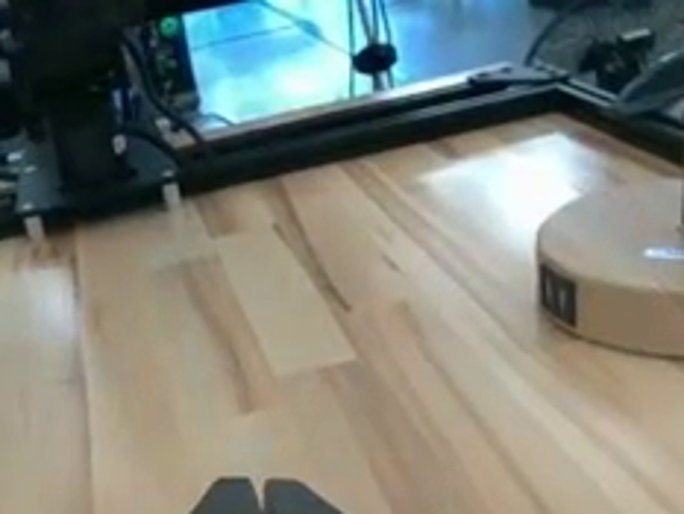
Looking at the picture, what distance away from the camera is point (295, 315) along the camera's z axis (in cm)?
53.6

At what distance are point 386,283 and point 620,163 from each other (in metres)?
0.215

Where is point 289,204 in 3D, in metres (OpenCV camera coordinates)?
(-0.041, -0.038, 0.708)

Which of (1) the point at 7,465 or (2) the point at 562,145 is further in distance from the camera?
(2) the point at 562,145

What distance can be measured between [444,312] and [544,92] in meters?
0.353

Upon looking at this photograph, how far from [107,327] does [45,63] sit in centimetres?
23.3

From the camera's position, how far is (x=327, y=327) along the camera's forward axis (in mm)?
520

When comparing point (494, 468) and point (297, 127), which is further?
point (297, 127)

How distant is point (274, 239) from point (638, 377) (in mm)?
280

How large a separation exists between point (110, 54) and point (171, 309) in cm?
23.3

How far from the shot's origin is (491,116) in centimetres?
81.3

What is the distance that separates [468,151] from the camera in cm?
76.2

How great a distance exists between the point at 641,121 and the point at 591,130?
0.049m

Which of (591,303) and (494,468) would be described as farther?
(591,303)

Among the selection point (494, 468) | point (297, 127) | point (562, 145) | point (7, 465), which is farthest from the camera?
point (297, 127)

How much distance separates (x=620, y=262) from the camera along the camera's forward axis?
1.549 ft

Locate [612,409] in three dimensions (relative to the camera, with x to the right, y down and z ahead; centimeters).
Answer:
(11.0, 6.5, 41.9)

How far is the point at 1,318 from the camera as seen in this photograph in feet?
1.914

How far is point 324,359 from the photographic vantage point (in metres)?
0.486

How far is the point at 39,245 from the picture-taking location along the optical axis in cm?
70.4

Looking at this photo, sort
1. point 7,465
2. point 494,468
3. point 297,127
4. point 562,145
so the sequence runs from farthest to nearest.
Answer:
point 297,127, point 562,145, point 7,465, point 494,468

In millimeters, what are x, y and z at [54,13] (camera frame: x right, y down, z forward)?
(-160, -135, 526)

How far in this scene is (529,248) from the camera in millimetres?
580
